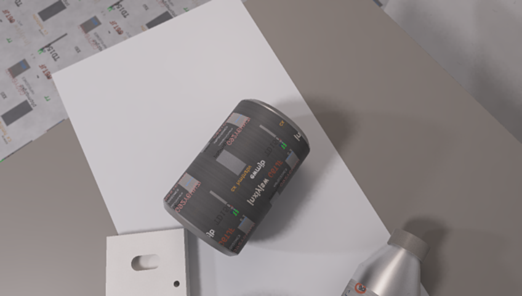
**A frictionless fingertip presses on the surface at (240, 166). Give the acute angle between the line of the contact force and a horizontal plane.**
86 deg

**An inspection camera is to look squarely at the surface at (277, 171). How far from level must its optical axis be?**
45 deg

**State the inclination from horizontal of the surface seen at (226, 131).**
40 deg

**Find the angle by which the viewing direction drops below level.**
75 deg

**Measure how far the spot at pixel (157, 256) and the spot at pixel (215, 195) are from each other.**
4 inches

